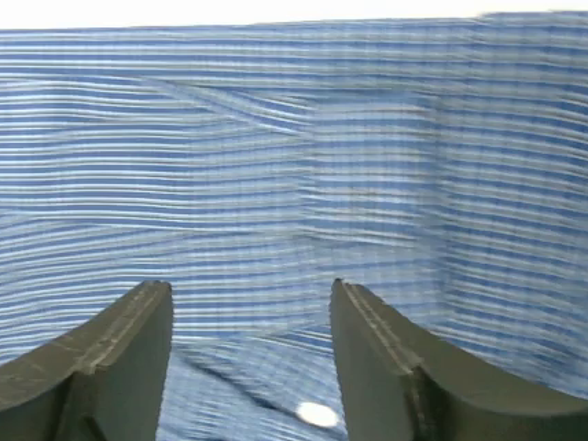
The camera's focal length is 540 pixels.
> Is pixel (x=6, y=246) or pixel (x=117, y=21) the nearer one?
Pixel (x=117, y=21)
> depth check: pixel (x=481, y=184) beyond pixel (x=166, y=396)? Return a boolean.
False
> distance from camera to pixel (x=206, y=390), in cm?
29.7 centimeters
